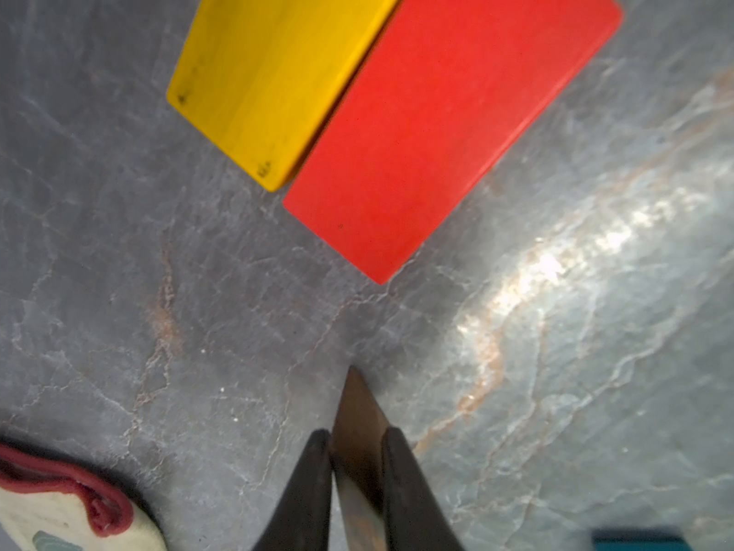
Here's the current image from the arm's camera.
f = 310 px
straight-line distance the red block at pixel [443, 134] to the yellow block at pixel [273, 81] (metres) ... 0.03
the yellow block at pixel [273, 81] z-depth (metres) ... 0.06
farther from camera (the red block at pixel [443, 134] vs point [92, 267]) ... point [92, 267]
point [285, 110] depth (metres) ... 0.06
